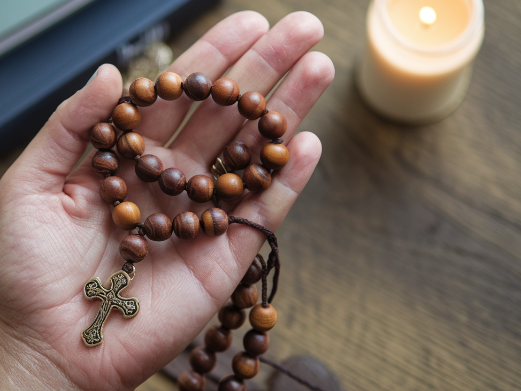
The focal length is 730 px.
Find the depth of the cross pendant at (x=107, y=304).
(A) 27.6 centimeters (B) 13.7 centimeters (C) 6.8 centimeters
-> A
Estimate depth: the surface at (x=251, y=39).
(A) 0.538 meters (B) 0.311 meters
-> B
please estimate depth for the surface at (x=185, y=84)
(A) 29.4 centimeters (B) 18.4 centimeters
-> A
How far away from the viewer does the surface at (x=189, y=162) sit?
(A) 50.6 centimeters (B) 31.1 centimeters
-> B
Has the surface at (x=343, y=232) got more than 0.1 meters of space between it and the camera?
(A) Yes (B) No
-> A
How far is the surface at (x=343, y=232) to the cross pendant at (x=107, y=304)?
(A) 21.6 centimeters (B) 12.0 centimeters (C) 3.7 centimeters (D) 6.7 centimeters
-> B
